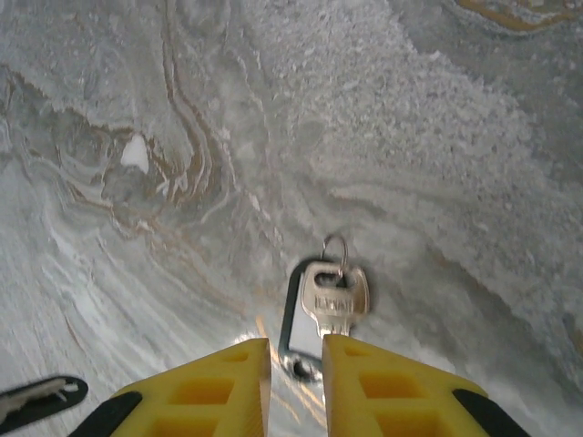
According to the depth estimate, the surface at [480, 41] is eleven centimetres from the camera.
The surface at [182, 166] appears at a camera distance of seventeen centimetres.
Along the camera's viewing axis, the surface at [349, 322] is thirteen centimetres out.
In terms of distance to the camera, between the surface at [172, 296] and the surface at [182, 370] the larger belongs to the surface at [172, 296].
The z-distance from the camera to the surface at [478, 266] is eleven centimetres.
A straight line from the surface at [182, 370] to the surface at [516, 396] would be ten centimetres long.
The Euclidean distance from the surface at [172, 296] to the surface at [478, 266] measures thirteen centimetres.
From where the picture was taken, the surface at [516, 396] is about eleven centimetres away.
